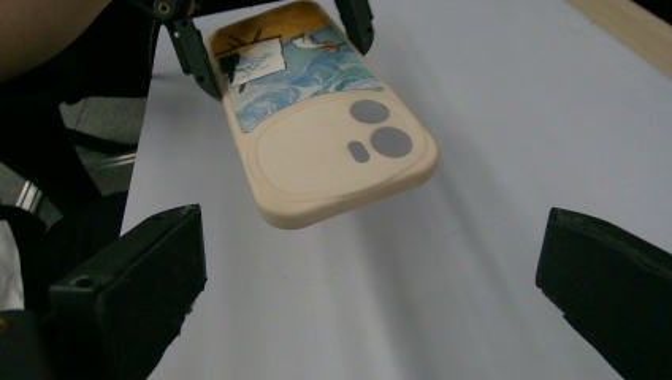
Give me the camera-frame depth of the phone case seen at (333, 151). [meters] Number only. 0.14
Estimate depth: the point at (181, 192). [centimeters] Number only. 31
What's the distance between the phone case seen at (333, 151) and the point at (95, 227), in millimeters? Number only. 336
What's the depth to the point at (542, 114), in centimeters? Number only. 30
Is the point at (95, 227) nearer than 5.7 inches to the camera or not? no
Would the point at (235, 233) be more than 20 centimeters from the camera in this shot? yes
